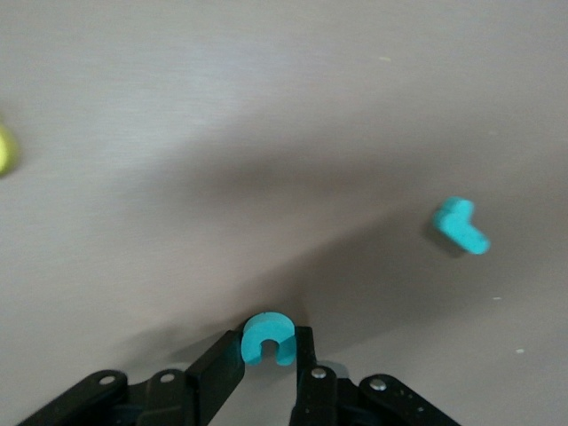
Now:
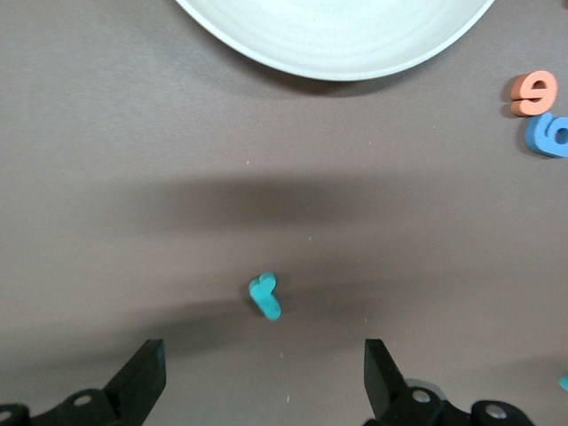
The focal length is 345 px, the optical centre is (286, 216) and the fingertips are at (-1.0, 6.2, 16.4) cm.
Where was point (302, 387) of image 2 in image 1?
[534, 331]
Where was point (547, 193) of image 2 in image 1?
out of view
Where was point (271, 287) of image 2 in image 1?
[467, 214]
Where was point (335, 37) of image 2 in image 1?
out of view
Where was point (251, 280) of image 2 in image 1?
[434, 212]
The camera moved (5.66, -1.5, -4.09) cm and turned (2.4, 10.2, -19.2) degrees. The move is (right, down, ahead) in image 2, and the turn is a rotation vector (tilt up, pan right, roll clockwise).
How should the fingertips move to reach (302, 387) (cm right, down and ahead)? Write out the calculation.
Match in image 1: (534, 331)
Lens distortion: small
Corrected for the turn = (534, 331) rotated by (-2.4, -10.2, 19.2) degrees = (407, 396)
Shift in x = 407 - 302 = 105 px
Pixels from centre = 407 - 286 = 121 px
Depth = (focal length * move right - pixels from centre * move ahead) / shift = (345 * 5.66 - 121 * (-4.09)) / 105 = (1952.7 - (-494.89)) / 105 = 2447.59 / 105 = 23.3 cm
Right of the camera = (x - centre x) * depth / focal length = (302 - 286) * 23.3 / 345 = 1.1 cm
Down from the camera = (y - centre y) * depth / focal length = (387 - 216) * 23.3 / 345 = 11.5 cm
Offset = (right, down, depth) - fingertips = (1.1, 11.5, 23.3) - (-1.0, 6.2, 16.4) = (2.1, 5.3, 6.9) cm
Between the fingers? no
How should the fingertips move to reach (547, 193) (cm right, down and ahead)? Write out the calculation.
Match in image 1: out of view, so can't triangulate
Depth by eye: about 23.3 cm
Right of the camera: about 17.8 cm
Down from the camera: about -1.6 cm
Offset = (right, down, depth) - fingertips = (17.8, -1.6, 23.3) - (-1.0, 6.2, 16.4) = (18.8, -7.8, 6.9) cm
Between the fingers? no
